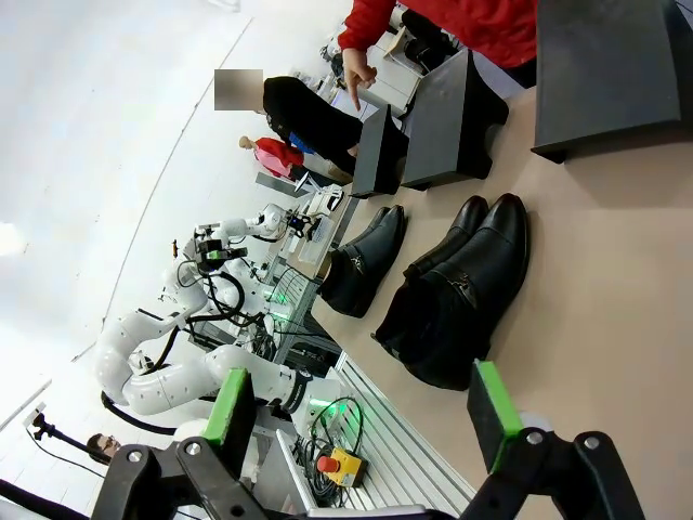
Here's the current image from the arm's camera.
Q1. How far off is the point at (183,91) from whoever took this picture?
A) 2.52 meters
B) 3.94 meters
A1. B)

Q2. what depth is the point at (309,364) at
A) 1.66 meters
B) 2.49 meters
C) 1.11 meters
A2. B)

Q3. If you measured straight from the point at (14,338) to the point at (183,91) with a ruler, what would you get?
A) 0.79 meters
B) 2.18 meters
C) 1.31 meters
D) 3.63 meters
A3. D)

